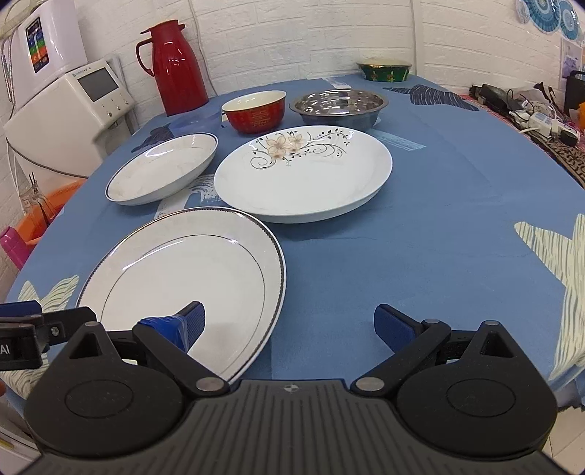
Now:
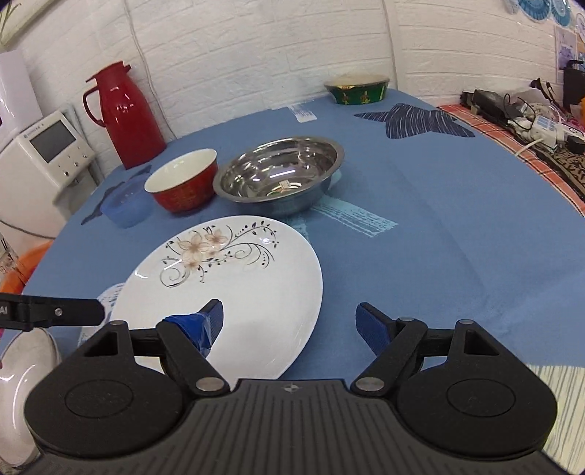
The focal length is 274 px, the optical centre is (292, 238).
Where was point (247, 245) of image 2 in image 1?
[323, 145]
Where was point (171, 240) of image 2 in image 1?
[260, 138]
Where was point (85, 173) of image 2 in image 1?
[122, 120]
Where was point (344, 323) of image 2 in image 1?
[401, 187]
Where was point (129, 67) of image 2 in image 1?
[183, 25]
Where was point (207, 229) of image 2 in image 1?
[291, 133]
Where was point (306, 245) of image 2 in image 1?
[376, 142]
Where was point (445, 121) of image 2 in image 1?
[456, 99]
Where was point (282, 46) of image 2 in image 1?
[322, 27]
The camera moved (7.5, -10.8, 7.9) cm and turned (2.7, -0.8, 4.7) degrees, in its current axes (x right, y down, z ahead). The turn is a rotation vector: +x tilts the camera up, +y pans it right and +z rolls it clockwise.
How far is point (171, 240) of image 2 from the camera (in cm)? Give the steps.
Same point in image 1: (260, 138)
Lens distortion: too large to triangulate
Depth ≈ 25.1 cm
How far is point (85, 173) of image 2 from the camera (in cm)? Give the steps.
Same point in image 1: (122, 120)
Lens distortion: too large to triangulate
Depth ≈ 66.9 cm
